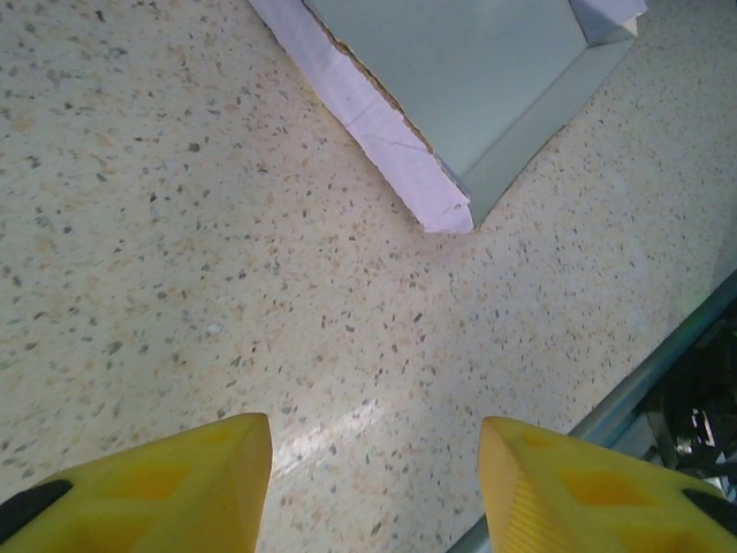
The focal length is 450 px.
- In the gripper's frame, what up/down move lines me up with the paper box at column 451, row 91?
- 5.4 centimeters up
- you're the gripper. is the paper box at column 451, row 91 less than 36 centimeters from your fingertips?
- yes
